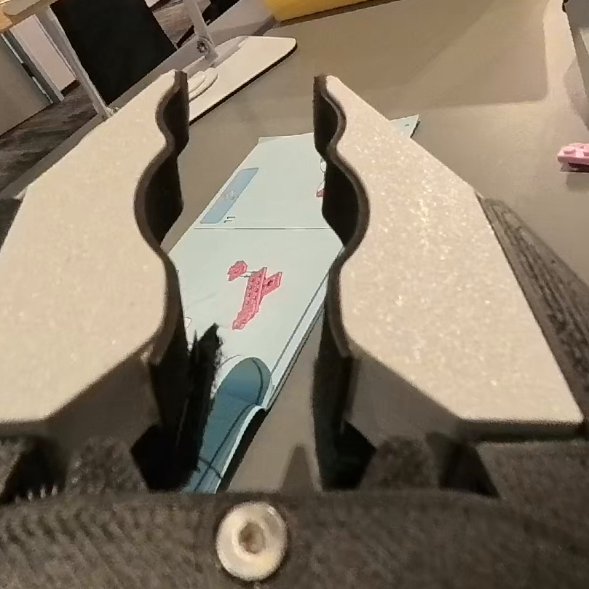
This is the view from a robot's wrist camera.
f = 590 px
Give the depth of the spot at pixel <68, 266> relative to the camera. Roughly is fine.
I'd say 8 centimetres.
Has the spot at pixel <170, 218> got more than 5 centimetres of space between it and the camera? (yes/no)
yes
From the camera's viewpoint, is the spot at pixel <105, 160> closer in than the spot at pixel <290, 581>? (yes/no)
no
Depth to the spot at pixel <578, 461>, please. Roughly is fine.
Close to 7 centimetres.
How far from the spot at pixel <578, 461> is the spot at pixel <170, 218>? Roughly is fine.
Best guess: 7 centimetres.
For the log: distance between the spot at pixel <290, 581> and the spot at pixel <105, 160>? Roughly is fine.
My estimate is 7 centimetres.
